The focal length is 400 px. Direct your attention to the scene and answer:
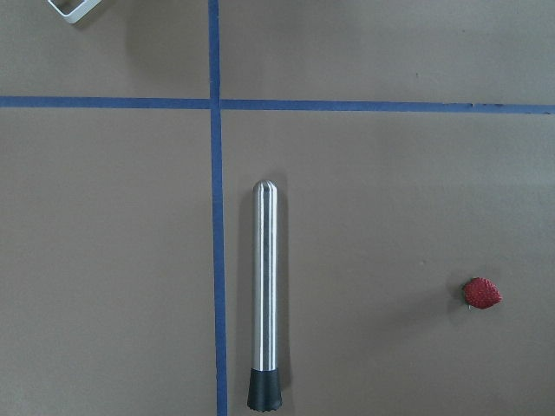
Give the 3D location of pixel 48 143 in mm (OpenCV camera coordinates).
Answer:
(-205, -60, 360)

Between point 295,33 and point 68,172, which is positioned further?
point 295,33

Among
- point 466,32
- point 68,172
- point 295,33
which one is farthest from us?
point 466,32

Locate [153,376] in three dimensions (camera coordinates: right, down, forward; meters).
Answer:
(-0.114, 0.152, 0.369)

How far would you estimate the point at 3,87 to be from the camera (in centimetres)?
35.5

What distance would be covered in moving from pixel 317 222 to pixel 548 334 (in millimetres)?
278

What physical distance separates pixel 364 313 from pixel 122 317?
0.229m

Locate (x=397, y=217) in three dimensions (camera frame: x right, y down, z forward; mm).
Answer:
(120, 7, 405)

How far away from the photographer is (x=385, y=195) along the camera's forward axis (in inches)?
15.89

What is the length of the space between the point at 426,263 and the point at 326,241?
10.6 centimetres

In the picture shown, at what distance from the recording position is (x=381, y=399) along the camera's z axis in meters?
0.400

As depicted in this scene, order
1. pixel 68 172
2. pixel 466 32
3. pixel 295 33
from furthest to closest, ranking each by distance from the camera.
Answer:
pixel 466 32, pixel 295 33, pixel 68 172

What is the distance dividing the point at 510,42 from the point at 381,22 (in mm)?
144

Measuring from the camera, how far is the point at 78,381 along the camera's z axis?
360mm

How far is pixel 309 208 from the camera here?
1.288 feet

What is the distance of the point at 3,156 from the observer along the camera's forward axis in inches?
13.96

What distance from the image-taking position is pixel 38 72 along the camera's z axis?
1.179ft

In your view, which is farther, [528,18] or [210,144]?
[528,18]

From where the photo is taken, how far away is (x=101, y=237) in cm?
36.5

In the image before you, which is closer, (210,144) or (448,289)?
(210,144)

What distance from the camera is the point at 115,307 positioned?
1.200ft

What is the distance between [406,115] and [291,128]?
0.119 meters

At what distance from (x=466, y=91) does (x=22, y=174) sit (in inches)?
17.12
